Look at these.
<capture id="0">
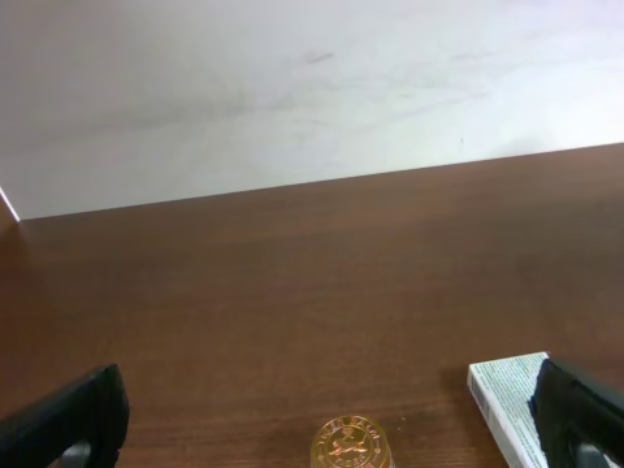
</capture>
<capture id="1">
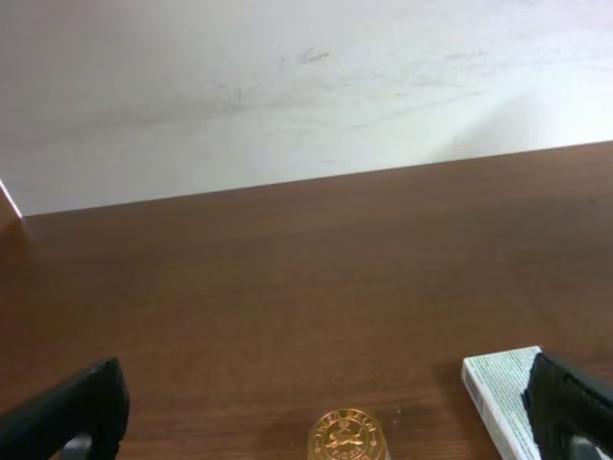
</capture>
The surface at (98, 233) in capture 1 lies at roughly 592 mm from the camera.
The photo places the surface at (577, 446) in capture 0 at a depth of 78 mm.
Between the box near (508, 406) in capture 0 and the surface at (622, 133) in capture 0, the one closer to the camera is the box near (508, 406) in capture 0.
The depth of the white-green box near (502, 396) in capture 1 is 233 mm.
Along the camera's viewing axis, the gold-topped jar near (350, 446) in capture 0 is 204 mm out.
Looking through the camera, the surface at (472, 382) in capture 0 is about 260 mm away.
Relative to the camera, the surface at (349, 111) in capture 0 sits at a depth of 570 mm.
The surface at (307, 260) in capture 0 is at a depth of 450 mm.
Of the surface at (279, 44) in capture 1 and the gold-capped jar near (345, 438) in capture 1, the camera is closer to the gold-capped jar near (345, 438) in capture 1.
